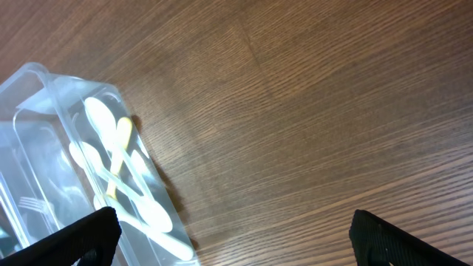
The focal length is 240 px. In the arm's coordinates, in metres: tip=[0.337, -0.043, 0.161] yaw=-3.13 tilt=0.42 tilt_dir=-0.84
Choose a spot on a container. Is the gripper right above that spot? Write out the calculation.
Container: pixel (45, 124)
Spot straight below the gripper: (280, 147)
Gap right in the picture ≈ -0.356 m
Gap up in the picture ≈ 0.014 m
Picture right, in the arm's axes = (cos(yaw), sin(yaw)) = (cos(-3.13), sin(-3.13)) = (-1.000, -0.012)
Picture up, in the arm's axes = (-sin(yaw), cos(yaw)) = (0.012, -1.000)
Move = gap right · picture right + gap up · picture up = -0.356 · (-1.000, -0.012) + 0.014 · (0.012, -1.000) = (0.356, -0.010) m
Target = tip + move = (0.337, -0.043) + (0.356, -0.010) = (0.693, -0.053) m
Distance to move = √(0.356² + (-0.010)²) = 0.356 m
Lined up (within 0.02 m)? 0.356 ≥ 0.02, so no
